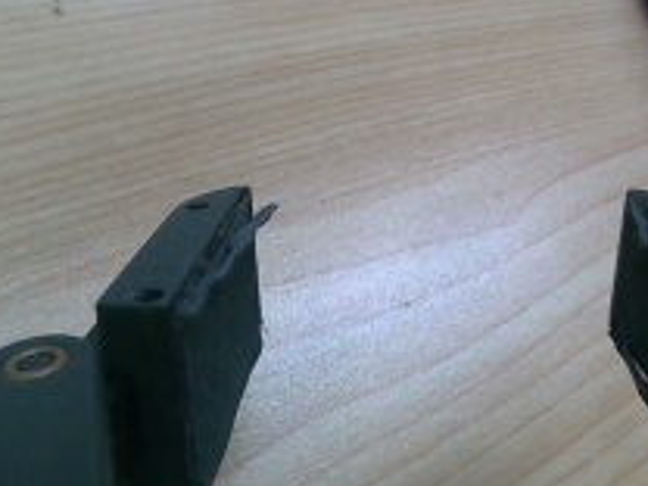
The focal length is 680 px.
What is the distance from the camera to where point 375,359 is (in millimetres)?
135

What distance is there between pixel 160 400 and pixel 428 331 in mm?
74

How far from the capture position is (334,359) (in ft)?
0.44

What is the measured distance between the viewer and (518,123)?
0.571 ft

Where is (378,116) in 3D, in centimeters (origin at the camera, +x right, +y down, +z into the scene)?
(1.4, -3.1, 16.6)

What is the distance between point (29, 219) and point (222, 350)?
0.07m

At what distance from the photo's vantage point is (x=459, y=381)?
0.14m

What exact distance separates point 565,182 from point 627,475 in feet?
0.24

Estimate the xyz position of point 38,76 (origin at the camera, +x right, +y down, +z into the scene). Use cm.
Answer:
(-6.1, -3.6, 15.2)

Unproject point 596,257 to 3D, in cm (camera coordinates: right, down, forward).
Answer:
(6.6, 0.3, 15.8)

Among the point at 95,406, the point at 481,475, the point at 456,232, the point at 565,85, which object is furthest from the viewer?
the point at 565,85

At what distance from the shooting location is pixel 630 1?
0.21 metres

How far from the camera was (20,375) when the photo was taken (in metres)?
0.07

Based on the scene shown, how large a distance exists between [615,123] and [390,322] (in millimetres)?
94

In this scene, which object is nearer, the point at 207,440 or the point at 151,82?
the point at 207,440

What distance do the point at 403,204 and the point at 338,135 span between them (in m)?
0.02

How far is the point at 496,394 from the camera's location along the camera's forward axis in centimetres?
13.6

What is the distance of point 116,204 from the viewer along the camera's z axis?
14.1cm

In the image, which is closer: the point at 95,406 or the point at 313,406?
the point at 95,406

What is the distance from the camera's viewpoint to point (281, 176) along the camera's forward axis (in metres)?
0.15

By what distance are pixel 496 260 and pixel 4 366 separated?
107 millimetres

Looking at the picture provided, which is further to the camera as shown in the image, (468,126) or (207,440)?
(468,126)

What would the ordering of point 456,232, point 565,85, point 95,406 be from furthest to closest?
point 565,85 → point 456,232 → point 95,406
